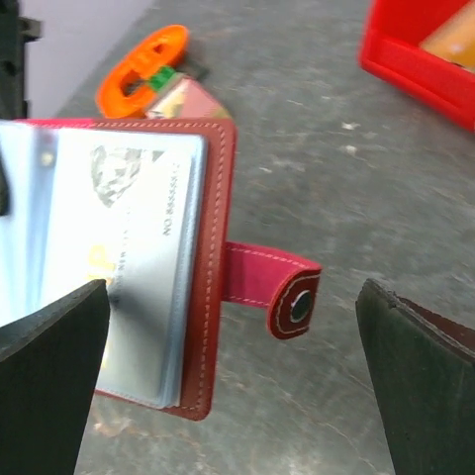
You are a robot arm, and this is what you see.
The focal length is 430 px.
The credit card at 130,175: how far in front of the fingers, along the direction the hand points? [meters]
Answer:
0.031 meters
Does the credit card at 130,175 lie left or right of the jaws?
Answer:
Left
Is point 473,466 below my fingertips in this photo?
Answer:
Yes
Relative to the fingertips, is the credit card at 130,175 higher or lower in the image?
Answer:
Higher
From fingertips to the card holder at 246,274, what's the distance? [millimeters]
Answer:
11 millimeters
